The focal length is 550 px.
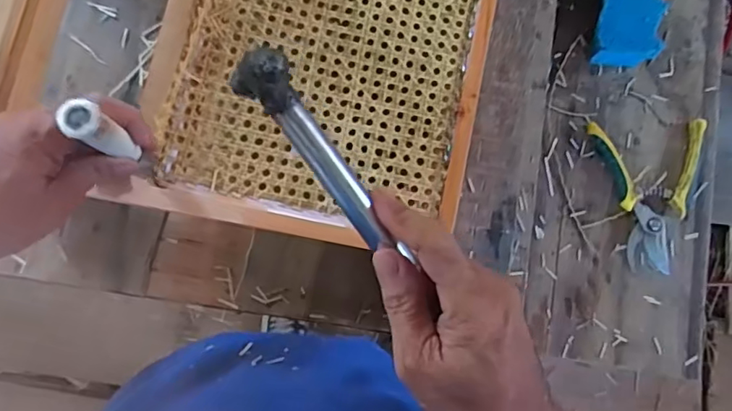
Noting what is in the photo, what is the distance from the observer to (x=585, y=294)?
2.038 ft

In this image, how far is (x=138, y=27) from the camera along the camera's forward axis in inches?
26.41

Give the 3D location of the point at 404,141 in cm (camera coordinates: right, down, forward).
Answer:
(3.8, -6.3, 53.4)

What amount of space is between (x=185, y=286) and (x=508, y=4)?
0.468 metres

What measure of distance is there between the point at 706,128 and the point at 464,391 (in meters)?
0.507

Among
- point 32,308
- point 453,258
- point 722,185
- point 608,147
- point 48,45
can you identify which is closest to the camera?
point 453,258

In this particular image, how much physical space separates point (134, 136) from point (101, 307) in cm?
114.0

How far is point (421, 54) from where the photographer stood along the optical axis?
1.767 ft

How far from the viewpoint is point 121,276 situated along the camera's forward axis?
0.623 metres

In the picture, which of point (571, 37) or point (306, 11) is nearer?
point (306, 11)

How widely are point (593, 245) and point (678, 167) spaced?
0.135m

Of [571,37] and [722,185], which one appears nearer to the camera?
[571,37]

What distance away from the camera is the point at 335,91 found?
1.759ft

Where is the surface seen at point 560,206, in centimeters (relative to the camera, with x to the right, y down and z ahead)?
(22.7, 0.2, 62.8)

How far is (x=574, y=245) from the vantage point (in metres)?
0.624

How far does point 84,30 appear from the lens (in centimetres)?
66.6

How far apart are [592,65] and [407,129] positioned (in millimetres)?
271

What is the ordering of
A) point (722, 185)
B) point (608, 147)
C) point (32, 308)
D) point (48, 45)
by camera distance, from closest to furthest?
point (48, 45)
point (608, 147)
point (722, 185)
point (32, 308)

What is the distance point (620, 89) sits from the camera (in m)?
0.633

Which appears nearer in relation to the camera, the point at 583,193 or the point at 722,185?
the point at 583,193

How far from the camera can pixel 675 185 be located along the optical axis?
0.609 meters

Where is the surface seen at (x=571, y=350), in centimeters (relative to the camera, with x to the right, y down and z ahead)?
(23.4, 16.5, 61.9)

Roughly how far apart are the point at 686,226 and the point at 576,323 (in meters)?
0.170
